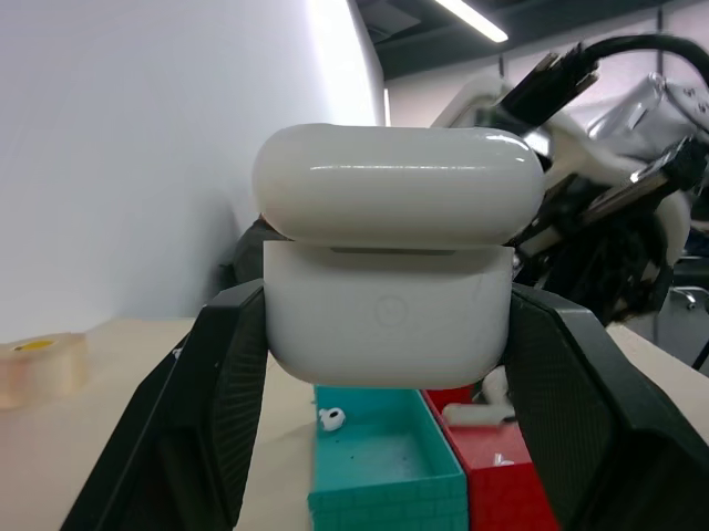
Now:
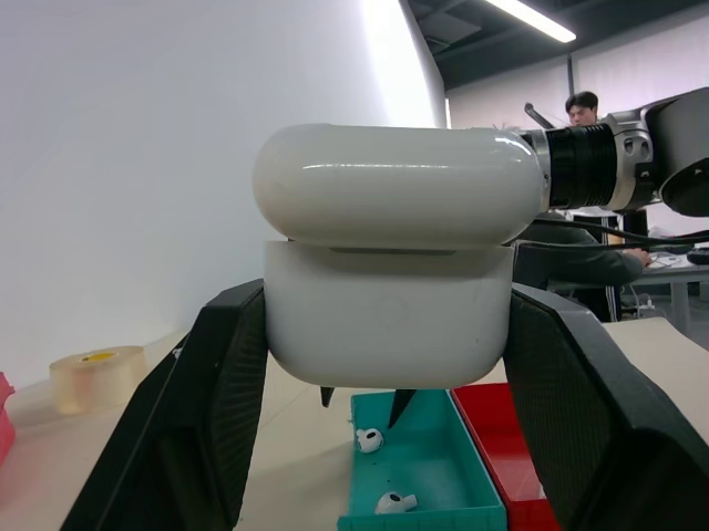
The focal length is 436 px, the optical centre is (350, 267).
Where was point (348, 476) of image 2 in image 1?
[312, 454]
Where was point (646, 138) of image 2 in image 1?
moved
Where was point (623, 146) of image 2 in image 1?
moved
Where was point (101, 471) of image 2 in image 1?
on the gripper
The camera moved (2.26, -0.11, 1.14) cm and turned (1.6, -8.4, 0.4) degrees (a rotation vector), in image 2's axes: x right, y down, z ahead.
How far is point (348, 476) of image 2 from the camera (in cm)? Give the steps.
Match in image 1: (312, 454)
Lens distortion: small
Corrected for the turn = (312, 454) rotated by (-1.6, 8.4, -0.4) degrees = (377, 468)
Shift in x = 377 - 348 = 29 px
Pixels from centre = 377 - 350 = 27 px
Depth = (focal length * move right - pixels from centre * move ahead) / shift = (436 * 2.26 - 27 * 1.14) / 29 = (985.36 - 30.78) / 29 = 954.58 / 29 = 32.9 cm
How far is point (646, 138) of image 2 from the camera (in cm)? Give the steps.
Match in image 1: it moved, so can't triangulate
Depth: about 27.9 cm
